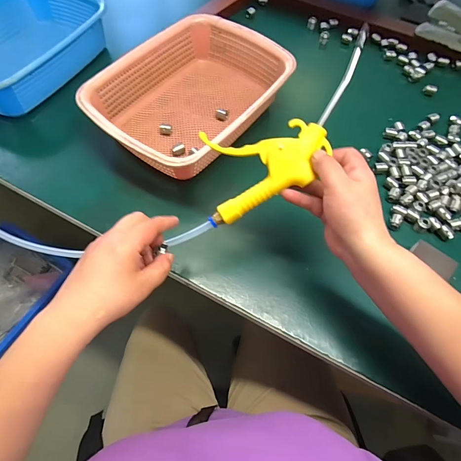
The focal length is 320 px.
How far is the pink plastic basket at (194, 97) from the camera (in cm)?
50.2
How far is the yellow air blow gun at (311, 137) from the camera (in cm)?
33.5
